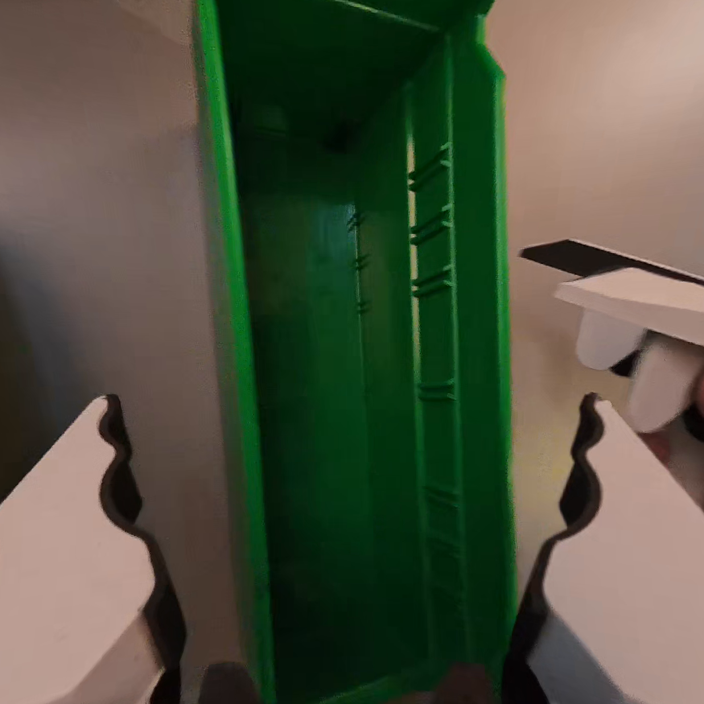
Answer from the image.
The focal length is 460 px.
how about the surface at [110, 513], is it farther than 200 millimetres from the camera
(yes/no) no
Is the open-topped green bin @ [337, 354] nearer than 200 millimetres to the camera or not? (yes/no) no
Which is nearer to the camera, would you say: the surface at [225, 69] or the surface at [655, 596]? the surface at [655, 596]
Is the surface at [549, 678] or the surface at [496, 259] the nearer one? the surface at [549, 678]
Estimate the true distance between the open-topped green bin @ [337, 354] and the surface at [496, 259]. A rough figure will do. 104 millimetres
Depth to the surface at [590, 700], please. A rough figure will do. 54 millimetres
